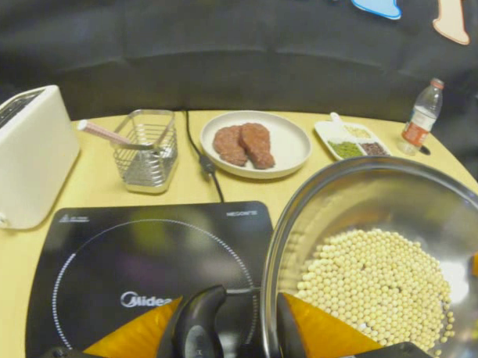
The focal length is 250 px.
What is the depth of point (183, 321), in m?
0.110
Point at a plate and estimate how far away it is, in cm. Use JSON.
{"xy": [288, 137], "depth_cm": 49.5}
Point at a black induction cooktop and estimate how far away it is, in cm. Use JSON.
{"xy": [128, 256], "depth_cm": 24.2}
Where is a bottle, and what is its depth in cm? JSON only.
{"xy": [417, 130], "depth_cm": 43.9}
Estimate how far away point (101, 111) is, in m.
0.545
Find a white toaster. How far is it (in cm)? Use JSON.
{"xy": [13, 162], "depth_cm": 23.4}
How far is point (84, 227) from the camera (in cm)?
26.3
